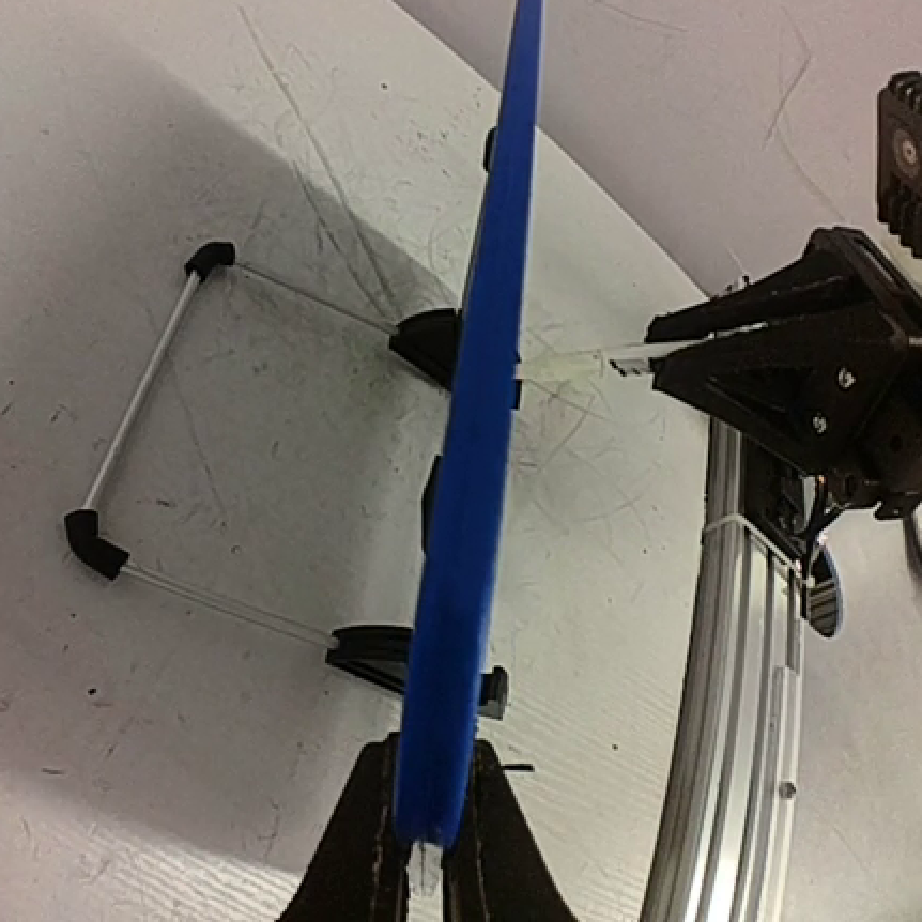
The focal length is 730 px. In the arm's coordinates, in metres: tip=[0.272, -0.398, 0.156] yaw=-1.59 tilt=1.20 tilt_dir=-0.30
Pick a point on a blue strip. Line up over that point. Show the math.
Blue strip: at (439, 696)
Where the gripper would land: (152, 806)
Gap right in the picture ≈ -0.026 m (measured parallel to the ground, though from here the point appears right of the landing spot)
Gap up in the picture ≈ -0.001 m
Picture right, in the arm's axes = (cos(yaw), sin(yaw)) = (cos(-1.59), sin(-1.59)) = (-0.019, -1.000)
Picture up, in the arm's axes = (-sin(yaw), cos(yaw)) = (1.000, -0.019)
Move = gap right · picture right + gap up · picture up = -0.026 · (-0.019, -1.000) + (-0.001) · (1.000, -0.019) = (-0.001, 0.026) m
Target = tip + move = (0.272, -0.398) + (-0.001, 0.026) = (0.271, -0.372) m
Distance to move = √((-0.001)² + 0.026²) = 0.026 m
Lined up before the move (within 0.02 m)? 0.026 ≥ 0.02, so no
